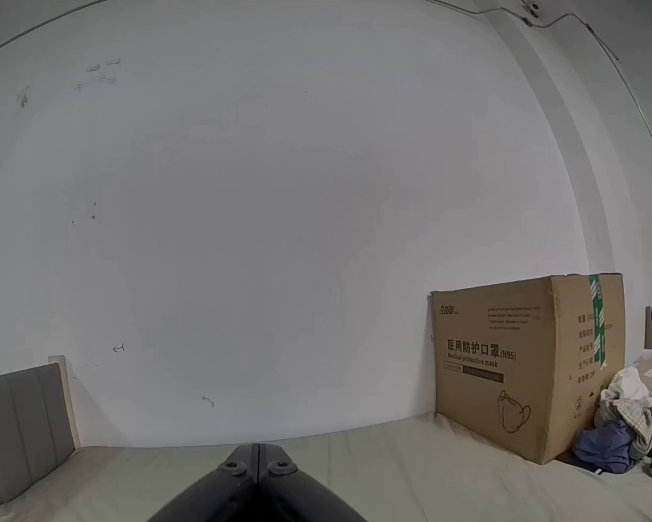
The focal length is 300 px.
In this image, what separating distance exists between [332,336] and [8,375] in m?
1.149

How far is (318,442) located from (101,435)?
0.867 meters

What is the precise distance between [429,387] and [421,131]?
117.0 centimetres

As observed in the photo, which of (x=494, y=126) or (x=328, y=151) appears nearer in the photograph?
(x=328, y=151)

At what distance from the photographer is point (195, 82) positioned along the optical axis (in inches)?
47.23

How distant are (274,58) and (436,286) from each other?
1305mm

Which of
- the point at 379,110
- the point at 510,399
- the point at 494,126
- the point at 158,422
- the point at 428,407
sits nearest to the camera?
the point at 510,399

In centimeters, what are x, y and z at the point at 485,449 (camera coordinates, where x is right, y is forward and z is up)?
(52.6, 74.2, -53.4)

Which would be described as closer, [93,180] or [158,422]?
[158,422]

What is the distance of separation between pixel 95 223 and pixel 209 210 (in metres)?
0.485

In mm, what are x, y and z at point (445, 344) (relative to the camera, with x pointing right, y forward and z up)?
(486, 1139, -310)

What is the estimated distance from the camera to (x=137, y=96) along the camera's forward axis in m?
1.125

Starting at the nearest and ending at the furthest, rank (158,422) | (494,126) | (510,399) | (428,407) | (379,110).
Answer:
(510,399) → (158,422) → (428,407) → (379,110) → (494,126)

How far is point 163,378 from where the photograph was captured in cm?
93.8

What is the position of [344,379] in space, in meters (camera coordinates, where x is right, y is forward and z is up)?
(0.082, 1.104, -0.445)

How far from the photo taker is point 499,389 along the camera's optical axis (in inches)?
32.22

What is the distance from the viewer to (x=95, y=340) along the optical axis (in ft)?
2.933

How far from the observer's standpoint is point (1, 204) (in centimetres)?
86.3

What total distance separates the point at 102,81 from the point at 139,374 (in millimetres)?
1464

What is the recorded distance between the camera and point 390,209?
1.279 metres

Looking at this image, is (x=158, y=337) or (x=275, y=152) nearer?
(x=158, y=337)

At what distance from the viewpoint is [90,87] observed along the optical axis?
108.2cm

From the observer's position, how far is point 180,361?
967mm
